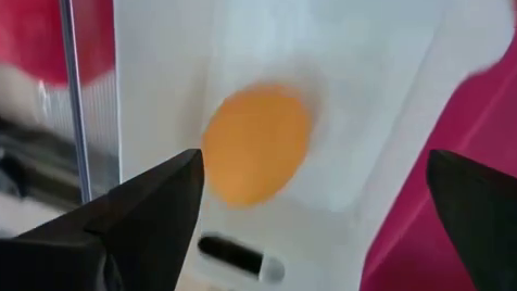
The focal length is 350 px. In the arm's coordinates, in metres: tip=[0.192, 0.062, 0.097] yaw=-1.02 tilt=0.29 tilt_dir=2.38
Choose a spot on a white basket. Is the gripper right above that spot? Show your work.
White basket: at (388, 48)
Going straight down, the gripper lands at: (353, 66)
Error right in the image: about 0.018 m
Error up in the image: about 0.012 m
Image right, in the arm's axes = (cos(yaw), sin(yaw)) = (cos(-1.02), sin(-1.02)) = (0.523, -0.852)
Image up, in the arm's axes = (-sin(yaw), cos(yaw)) = (0.852, 0.523)
Move = error right * image right + error up * image up = 0.018 * (0.523, -0.852) + 0.012 * (0.852, 0.523) = (0.020, -0.009) m
Goal = tip + move = (0.192, 0.062) + (0.020, -0.009) = (0.212, 0.053) m
Distance to move = sqrt(0.020^2 + (-0.009)^2) = 0.022 m
Lined up (within 0.02 m)? 0.022 >= 0.02, so no
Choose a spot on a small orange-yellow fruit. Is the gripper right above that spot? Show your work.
Small orange-yellow fruit: at (256, 142)
Going straight down, the gripper lands at: (353, 66)
Error right in the image: about -0.044 m
Error up in the image: about -0.034 m
Image right, in the arm's axes = (cos(yaw), sin(yaw)) = (cos(-1.02), sin(-1.02)) = (0.523, -0.852)
Image up, in the arm's axes = (-sin(yaw), cos(yaw)) = (0.852, 0.523)
Move = error right * image right + error up * image up = -0.044 * (0.523, -0.852) + (-0.034) * (0.852, 0.523) = (-0.052, 0.020) m
Goal = tip + move = (0.192, 0.062) + (-0.052, 0.020) = (0.140, 0.082) m
Distance to move = sqrt((-0.052)^2 + 0.020^2) = 0.056 m
Lined up (within 0.02 m)? 0.056 >= 0.02, so no
